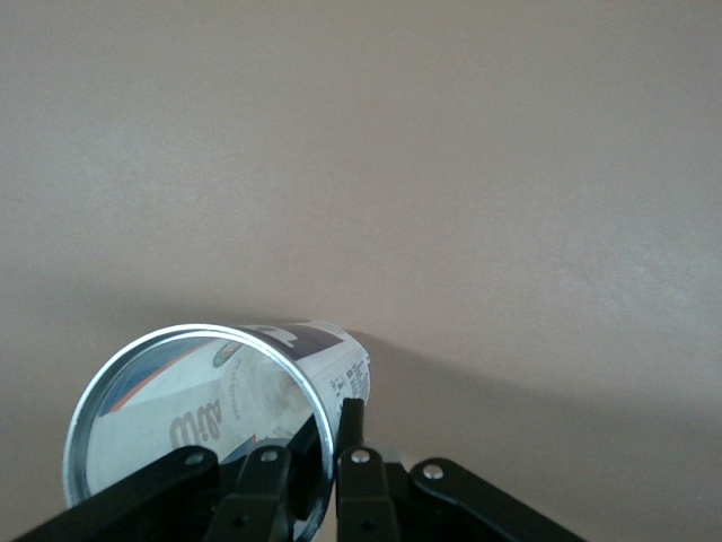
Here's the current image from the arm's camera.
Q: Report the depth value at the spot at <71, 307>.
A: 35.3 centimetres
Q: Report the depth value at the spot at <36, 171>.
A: 35.9 centimetres
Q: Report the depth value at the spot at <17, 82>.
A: 36.2 centimetres
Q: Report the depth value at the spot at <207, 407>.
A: 18.8 centimetres
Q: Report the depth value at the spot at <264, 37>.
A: 34.5 centimetres
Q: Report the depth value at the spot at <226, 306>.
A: 34.3 centimetres
